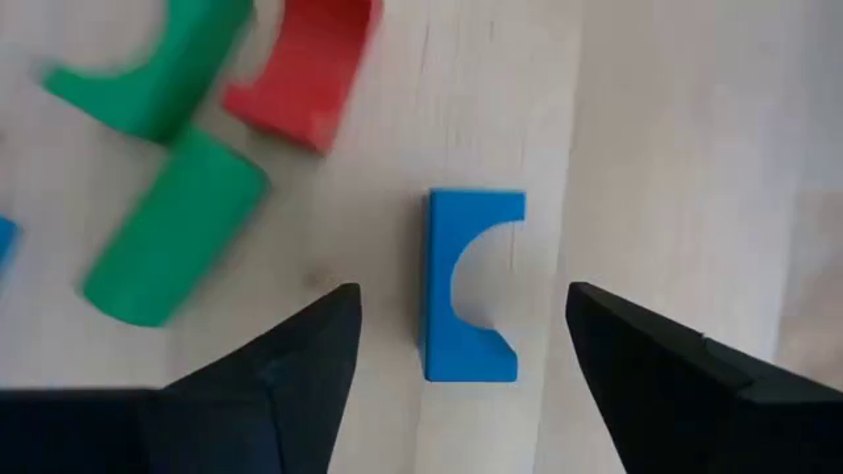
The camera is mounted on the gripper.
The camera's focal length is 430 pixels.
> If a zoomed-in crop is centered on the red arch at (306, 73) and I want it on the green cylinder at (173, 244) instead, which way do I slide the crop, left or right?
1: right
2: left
2
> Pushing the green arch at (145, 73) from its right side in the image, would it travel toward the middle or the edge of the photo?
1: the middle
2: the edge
2
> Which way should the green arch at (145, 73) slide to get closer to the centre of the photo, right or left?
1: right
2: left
1
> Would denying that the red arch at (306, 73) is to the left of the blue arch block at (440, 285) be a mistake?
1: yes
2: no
1
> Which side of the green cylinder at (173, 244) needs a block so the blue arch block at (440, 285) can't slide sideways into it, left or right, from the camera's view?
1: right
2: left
1
